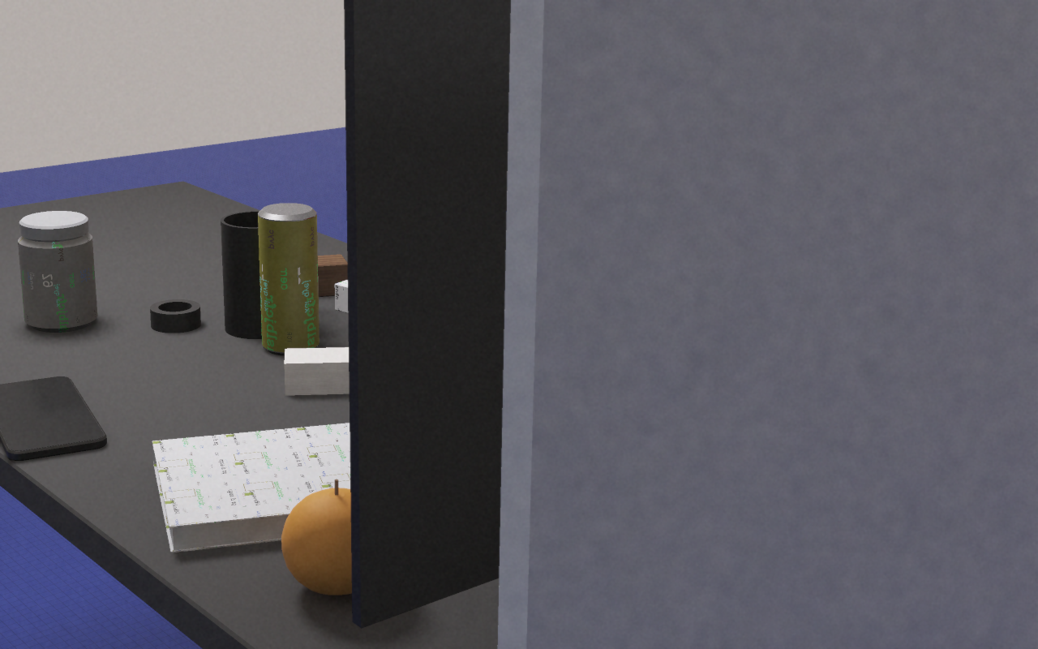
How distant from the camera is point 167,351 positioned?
4.649 feet

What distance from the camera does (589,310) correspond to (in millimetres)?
660

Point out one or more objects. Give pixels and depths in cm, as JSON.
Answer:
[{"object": "jar", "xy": [57, 271], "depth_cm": 143.7}, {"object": "can", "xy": [289, 277], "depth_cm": 138.5}]

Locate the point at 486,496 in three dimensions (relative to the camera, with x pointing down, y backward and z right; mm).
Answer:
(93, -826, -17)

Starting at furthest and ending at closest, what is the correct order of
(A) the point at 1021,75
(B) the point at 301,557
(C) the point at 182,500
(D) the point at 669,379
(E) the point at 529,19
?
(C) the point at 182,500 > (B) the point at 301,557 > (A) the point at 1021,75 > (D) the point at 669,379 > (E) the point at 529,19

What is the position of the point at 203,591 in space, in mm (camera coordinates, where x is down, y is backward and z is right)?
(172, -985, -203)

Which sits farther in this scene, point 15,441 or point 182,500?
point 15,441

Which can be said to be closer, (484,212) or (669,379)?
(669,379)

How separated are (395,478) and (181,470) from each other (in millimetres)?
384

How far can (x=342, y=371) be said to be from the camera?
1318 mm

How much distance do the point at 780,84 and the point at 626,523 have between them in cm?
21.5

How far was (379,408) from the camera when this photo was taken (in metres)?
0.762

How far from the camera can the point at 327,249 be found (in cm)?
175.9

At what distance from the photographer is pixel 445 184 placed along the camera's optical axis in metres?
0.752

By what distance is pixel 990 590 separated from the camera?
0.964 m

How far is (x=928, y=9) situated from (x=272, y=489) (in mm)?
570

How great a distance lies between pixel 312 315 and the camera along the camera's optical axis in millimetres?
1410

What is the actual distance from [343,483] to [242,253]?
0.397 metres
